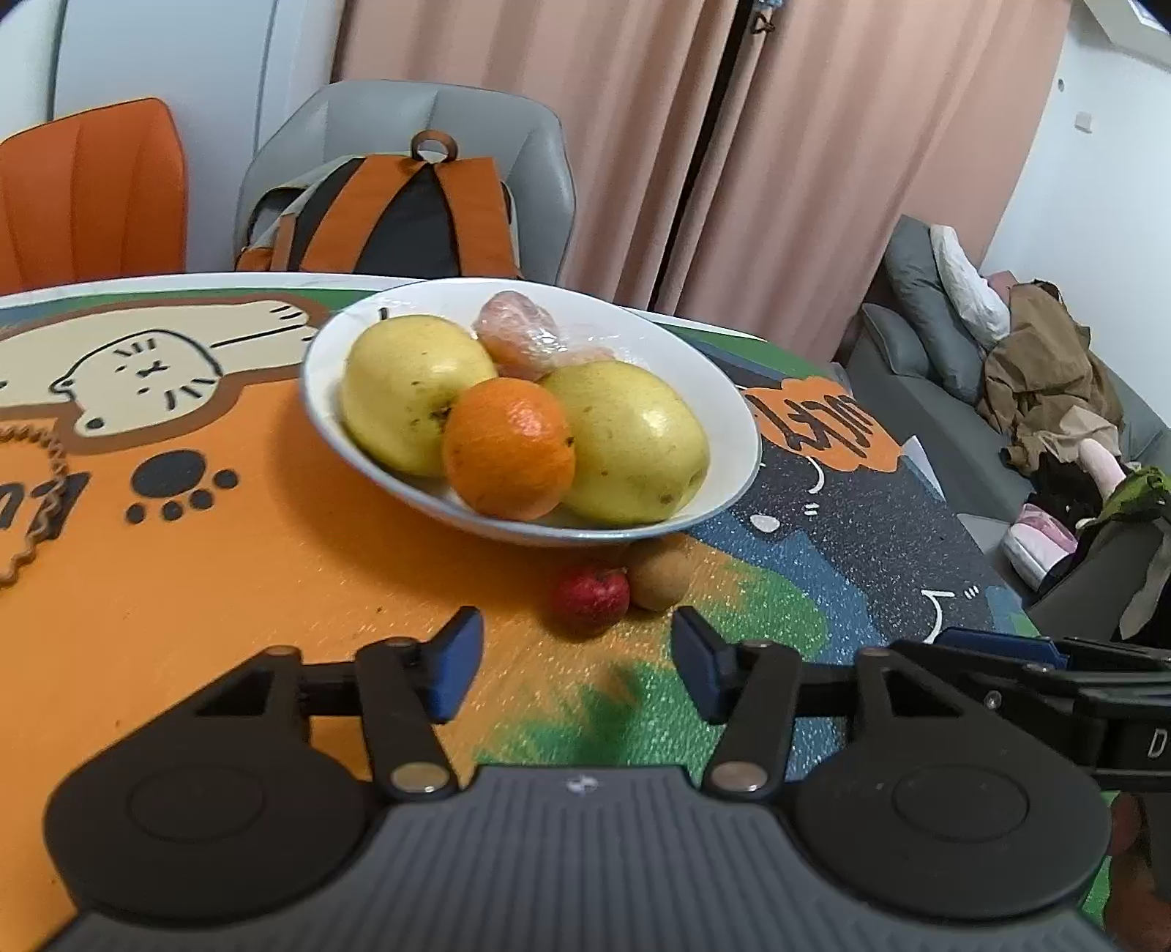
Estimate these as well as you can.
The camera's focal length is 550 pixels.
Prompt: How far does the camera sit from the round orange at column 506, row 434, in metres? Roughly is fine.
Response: Somewhere near 0.15 metres.

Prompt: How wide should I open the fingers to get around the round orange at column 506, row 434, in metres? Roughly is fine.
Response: Something like 0.04 metres.

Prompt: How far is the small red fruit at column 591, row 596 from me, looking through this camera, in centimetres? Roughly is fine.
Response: I'd say 17 centimetres.

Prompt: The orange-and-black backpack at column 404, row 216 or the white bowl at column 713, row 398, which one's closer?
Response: It's the white bowl.

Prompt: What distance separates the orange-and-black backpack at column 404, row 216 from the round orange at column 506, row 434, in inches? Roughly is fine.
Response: They're about 21 inches apart.

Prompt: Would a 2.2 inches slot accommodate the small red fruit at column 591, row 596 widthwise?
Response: yes

